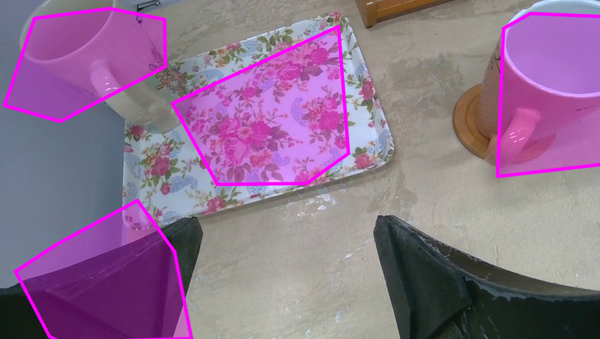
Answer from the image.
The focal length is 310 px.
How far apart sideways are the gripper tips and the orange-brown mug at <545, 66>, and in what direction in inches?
8.1 inches to the right
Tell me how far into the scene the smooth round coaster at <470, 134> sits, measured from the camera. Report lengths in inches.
11.5 inches
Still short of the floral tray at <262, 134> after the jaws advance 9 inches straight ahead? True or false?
false
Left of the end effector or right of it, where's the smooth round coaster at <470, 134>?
right
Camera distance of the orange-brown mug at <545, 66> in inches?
9.7 inches
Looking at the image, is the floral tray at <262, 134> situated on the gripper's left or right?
left
